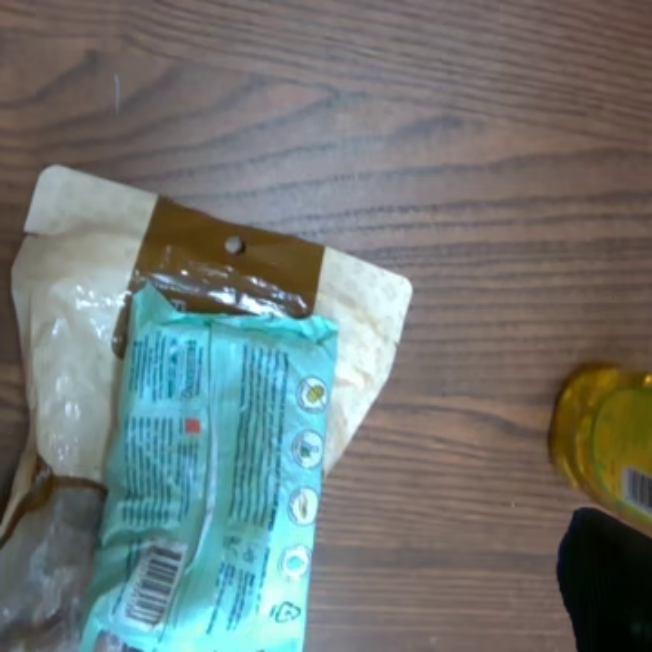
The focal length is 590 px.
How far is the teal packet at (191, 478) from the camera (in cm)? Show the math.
Actual span ~ 7.3 cm
Endpoints: (107, 467), (319, 495)
Span in the image = sqrt((319 - 107)**2 + (495 - 467)**2) = 214 px
Depth = focal length * actual span / span in the image = 590 * 7.3 / 214 = 20.1 cm
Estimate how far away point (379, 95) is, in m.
0.237
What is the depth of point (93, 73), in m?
0.218
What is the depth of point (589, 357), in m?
0.271
